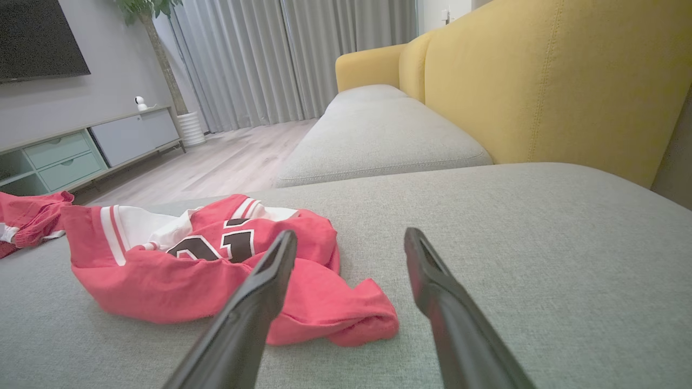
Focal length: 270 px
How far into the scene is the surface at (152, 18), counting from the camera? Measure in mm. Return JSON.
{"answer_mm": 2756}
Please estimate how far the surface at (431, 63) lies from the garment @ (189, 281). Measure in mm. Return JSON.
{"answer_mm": 1442}
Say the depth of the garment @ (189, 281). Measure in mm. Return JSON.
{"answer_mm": 208}
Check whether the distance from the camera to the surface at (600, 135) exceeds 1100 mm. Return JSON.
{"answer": false}
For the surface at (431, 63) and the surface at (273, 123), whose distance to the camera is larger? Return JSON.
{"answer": "surface at (273, 123)"}
